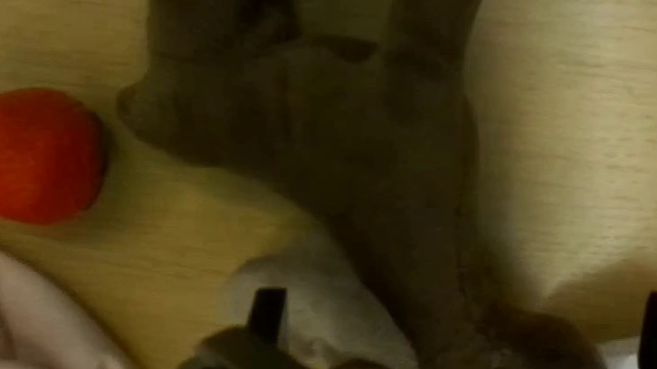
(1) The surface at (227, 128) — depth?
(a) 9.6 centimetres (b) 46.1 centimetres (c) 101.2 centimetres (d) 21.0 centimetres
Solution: d
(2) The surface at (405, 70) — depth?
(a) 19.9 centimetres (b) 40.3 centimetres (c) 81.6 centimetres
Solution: a
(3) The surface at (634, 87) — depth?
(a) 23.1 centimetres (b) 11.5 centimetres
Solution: a
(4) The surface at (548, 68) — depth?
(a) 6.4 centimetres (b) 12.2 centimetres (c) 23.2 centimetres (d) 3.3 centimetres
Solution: c
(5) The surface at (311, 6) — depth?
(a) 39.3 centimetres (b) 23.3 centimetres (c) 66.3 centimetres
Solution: b
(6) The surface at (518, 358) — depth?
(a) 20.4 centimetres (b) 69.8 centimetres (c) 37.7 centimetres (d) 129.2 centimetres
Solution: a
